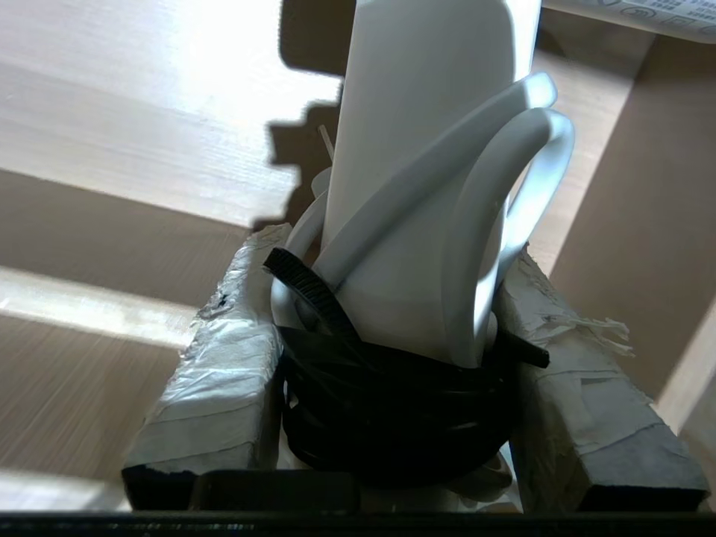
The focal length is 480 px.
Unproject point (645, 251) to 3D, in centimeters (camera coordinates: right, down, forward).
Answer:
(15.4, -0.9, 26.0)

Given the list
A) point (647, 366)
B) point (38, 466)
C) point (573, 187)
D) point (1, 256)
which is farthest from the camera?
point (573, 187)

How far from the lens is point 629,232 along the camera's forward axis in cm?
27.5

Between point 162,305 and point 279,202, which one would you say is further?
point 279,202

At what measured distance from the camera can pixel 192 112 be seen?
0.26 metres

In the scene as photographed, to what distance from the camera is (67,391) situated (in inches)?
6.12

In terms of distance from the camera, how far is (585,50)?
0.28 meters

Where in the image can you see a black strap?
(389,403)

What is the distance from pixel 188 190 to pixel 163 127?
0.122 feet

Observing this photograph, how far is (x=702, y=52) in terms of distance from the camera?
24.9 centimetres

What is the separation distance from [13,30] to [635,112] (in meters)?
0.34

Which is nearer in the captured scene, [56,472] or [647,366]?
[56,472]

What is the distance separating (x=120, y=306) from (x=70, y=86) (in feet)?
0.47

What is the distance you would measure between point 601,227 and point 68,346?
11.36 inches

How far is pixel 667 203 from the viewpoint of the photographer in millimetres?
253

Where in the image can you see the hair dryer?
(418, 186)

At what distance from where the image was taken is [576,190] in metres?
0.31

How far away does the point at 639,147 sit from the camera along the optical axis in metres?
0.28

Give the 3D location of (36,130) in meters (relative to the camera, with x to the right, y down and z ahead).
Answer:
(-0.178, -0.076, 0.258)
